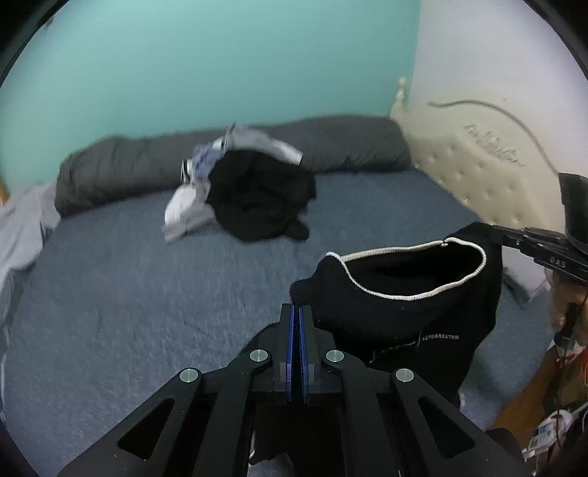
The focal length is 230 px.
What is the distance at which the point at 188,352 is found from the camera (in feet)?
1.25

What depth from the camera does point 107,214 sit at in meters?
0.66

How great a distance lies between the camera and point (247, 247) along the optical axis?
62.0 centimetres

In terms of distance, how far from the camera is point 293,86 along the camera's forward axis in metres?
0.96

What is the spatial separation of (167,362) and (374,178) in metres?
1.10

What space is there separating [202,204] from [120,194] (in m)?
0.41

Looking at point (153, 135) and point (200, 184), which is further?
point (153, 135)

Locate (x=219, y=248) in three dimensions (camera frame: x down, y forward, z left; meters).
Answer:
(-0.004, 0.604, 0.207)

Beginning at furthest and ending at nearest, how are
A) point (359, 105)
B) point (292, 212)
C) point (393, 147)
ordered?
point (359, 105) > point (393, 147) > point (292, 212)

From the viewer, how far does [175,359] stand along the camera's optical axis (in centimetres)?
36.5

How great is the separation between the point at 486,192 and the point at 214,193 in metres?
1.19

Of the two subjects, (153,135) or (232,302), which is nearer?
(232,302)

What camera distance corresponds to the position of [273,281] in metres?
0.55

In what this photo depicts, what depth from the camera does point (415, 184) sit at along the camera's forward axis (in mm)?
1033

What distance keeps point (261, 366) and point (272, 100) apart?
1234 mm

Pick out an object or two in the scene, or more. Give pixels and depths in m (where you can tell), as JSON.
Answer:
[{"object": "dark rolled duvet", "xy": [121, 173], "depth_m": 0.653}, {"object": "grey-blue bed", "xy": [129, 294], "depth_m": 0.454}, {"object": "black garment", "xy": [404, 316]}]

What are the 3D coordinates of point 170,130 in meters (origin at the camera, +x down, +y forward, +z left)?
(-0.605, 0.900, 0.626)

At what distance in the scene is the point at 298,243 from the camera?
662 millimetres
